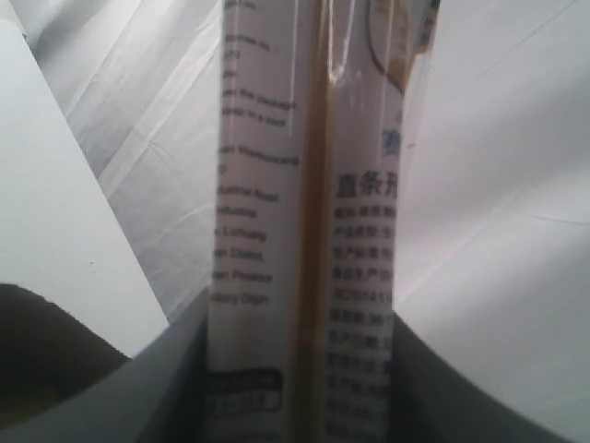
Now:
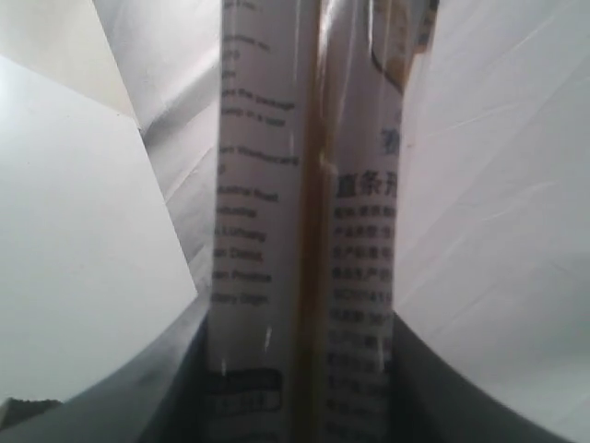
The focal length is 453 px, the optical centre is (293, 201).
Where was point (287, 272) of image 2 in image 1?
moved
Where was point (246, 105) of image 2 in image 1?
moved
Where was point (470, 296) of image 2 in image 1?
hidden
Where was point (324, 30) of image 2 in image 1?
moved
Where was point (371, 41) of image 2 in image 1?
moved
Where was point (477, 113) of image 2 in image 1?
out of view
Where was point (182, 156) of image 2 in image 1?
[80, 65]
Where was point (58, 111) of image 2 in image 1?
out of view
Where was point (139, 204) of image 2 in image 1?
[34, 118]
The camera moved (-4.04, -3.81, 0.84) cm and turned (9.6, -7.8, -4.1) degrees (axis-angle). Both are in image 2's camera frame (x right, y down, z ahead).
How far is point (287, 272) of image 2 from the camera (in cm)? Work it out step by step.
Same point in image 1: it moved, so can't triangulate
Estimated depth ≈ 8.6 cm
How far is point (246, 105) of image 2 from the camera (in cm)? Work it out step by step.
Same point in image 1: it moved, so can't triangulate
Estimated depth ≈ 8.2 cm
